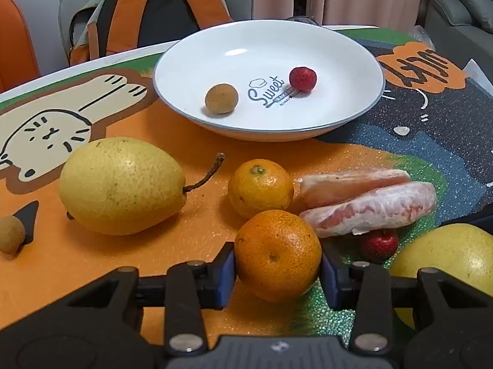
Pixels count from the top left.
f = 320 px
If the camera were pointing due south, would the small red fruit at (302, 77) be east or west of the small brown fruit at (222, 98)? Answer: west
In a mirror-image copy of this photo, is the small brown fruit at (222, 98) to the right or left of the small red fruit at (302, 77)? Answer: right
